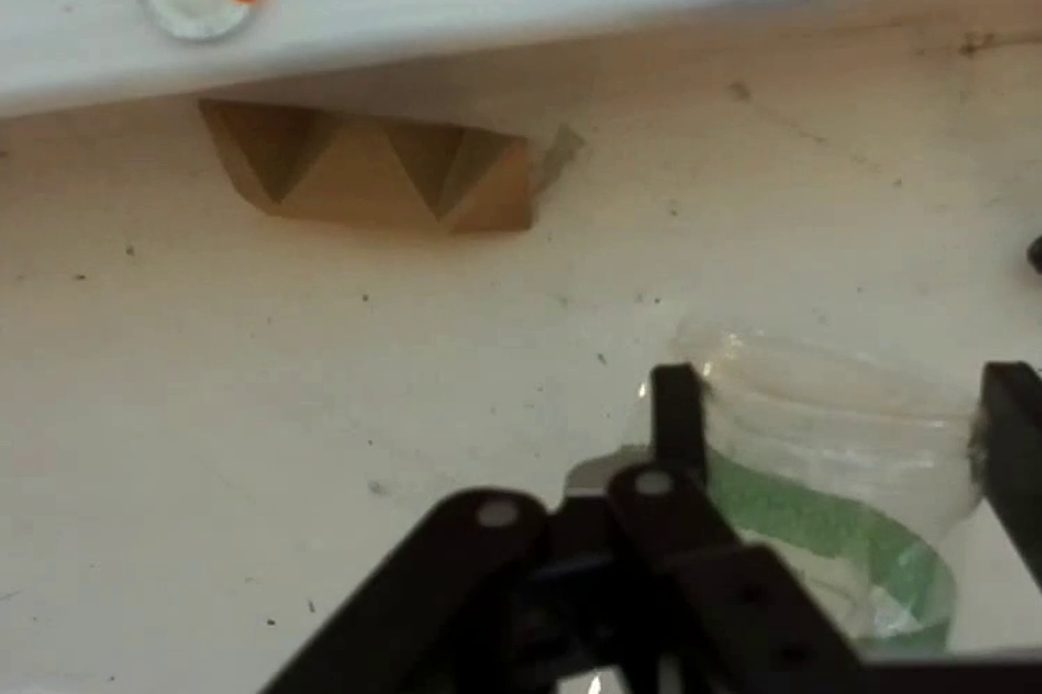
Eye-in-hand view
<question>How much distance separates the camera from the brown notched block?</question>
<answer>20.0cm</answer>
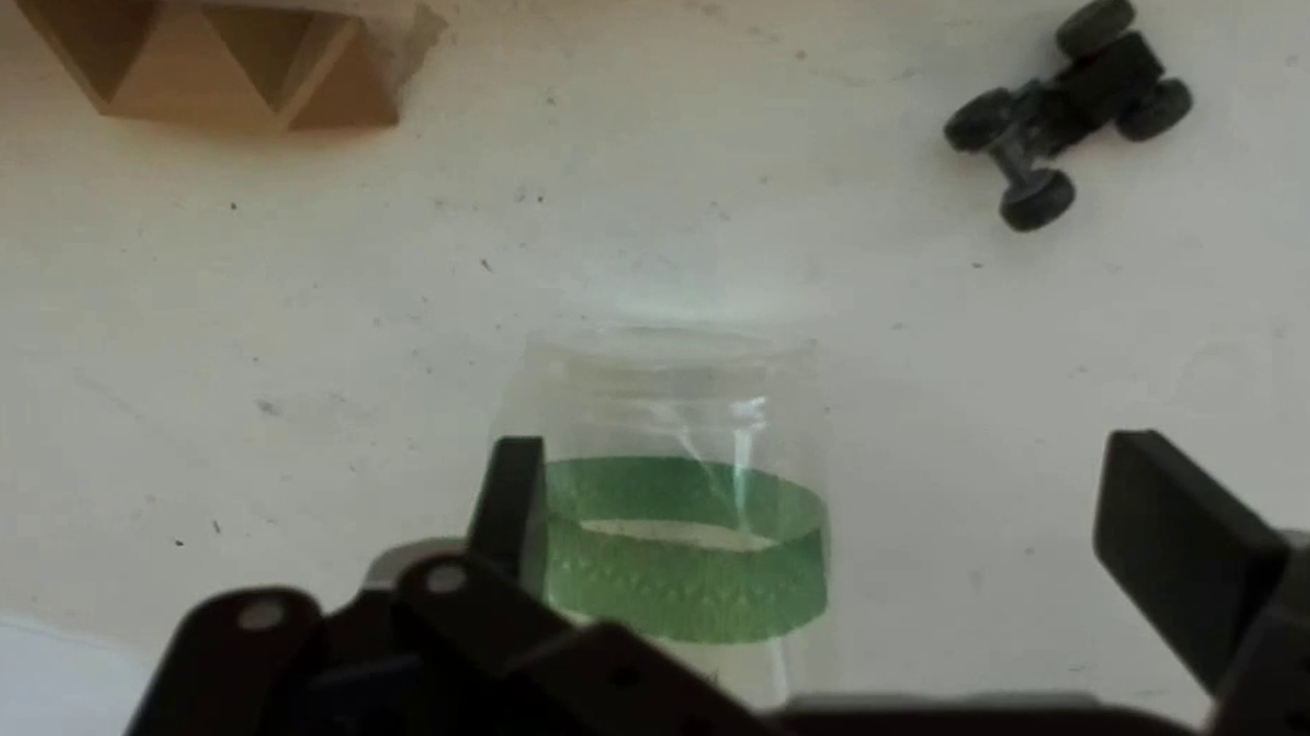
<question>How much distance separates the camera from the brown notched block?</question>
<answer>18.6cm</answer>
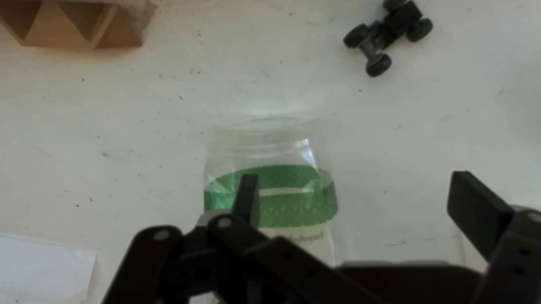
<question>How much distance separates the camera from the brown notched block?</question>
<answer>16.6cm</answer>
